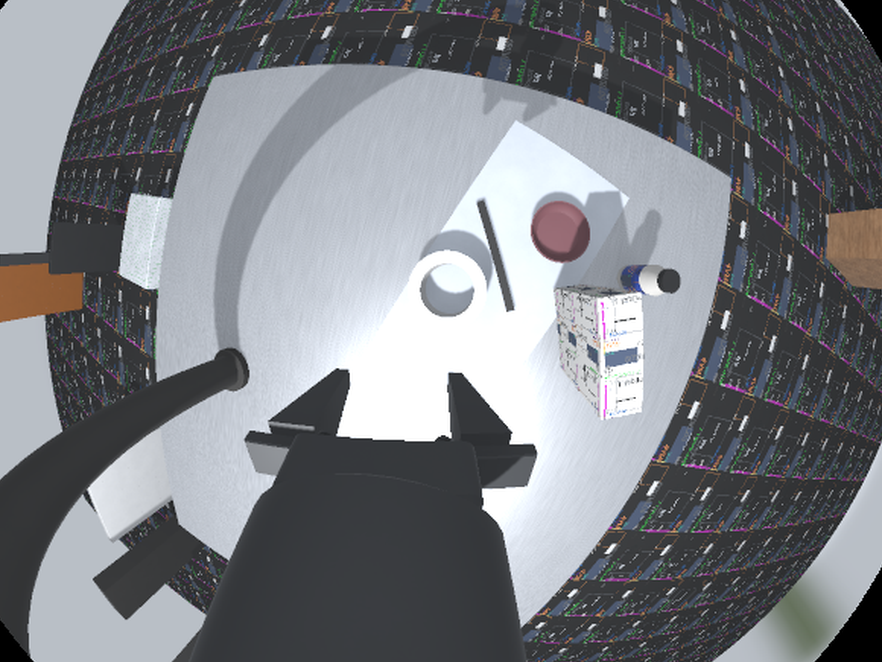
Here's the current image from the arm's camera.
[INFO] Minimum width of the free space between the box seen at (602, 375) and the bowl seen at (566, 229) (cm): 3.6 centimetres
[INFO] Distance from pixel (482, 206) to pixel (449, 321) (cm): 18.1 centimetres
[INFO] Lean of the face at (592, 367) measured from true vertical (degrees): 0°
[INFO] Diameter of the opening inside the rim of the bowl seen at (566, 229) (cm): 8.7 centimetres
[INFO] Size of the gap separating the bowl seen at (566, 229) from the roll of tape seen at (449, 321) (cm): 8.6 centimetres
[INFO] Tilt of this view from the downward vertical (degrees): 12°
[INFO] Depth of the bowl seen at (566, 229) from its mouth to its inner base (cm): 2.1 centimetres
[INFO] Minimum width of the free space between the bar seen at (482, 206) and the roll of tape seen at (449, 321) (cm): 2.0 centimetres
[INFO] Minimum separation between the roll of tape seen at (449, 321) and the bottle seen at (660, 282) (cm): 21.4 centimetres
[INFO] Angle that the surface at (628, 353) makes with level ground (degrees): 0°
